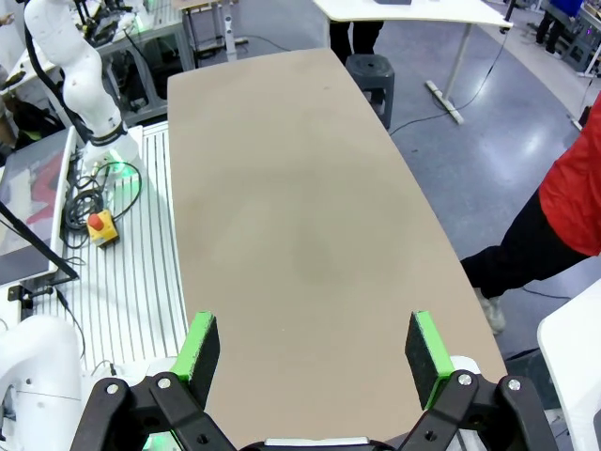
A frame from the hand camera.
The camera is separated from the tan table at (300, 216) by 76.6 centimeters.
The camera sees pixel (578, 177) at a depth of 68.0 centimeters.
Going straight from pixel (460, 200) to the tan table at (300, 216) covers 149.1 centimeters.
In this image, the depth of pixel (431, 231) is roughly 75.4 centimeters.
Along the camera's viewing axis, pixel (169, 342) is 74.9 centimeters out.
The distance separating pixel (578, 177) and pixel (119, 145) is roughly 134.4 centimeters.
